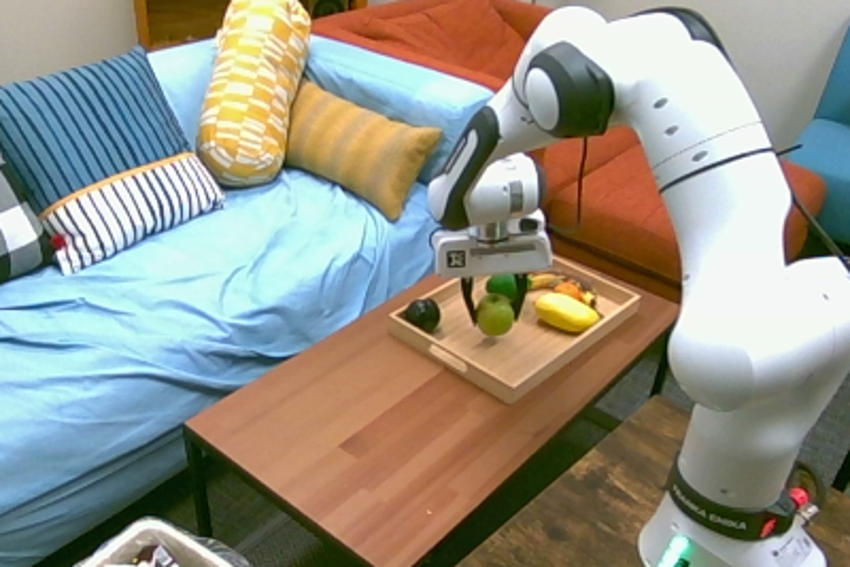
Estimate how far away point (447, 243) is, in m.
1.437
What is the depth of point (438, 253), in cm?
144.7
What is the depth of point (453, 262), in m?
1.452
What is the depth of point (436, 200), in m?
1.284
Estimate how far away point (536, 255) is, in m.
1.437
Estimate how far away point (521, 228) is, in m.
1.400
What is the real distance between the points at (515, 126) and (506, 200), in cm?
18.3
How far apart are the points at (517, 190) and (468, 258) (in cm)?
20.2
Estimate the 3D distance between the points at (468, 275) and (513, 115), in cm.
40.2
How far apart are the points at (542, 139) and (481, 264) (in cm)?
36.9
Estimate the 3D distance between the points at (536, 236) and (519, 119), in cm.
34.7
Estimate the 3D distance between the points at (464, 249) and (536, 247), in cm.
12.1
